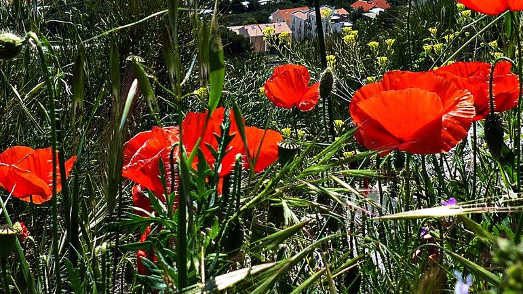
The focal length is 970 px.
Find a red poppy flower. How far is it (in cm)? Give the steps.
Pixel: (412, 114)
Endpoints: (351, 115), (475, 111)
Apparent span = sqrt((475 - 351)^2 + (115 - 111)^2) = 124 px
Actual span ≈ 7.0 cm
Depth = focal length * actual span / apparent span = 970 * 7.0 / 124 = 54.8 cm
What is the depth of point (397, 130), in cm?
54.0
